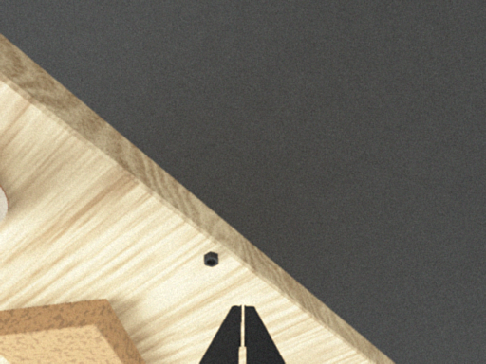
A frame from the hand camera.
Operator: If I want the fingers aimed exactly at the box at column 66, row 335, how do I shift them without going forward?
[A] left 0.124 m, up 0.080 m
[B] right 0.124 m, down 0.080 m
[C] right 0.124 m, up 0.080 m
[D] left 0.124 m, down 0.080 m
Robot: [D]
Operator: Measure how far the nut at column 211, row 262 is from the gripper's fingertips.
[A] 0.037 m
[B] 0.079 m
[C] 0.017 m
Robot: [B]
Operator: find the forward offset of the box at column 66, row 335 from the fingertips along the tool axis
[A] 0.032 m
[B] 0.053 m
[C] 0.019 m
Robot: [B]
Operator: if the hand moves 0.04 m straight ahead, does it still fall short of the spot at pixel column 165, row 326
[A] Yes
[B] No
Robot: [A]
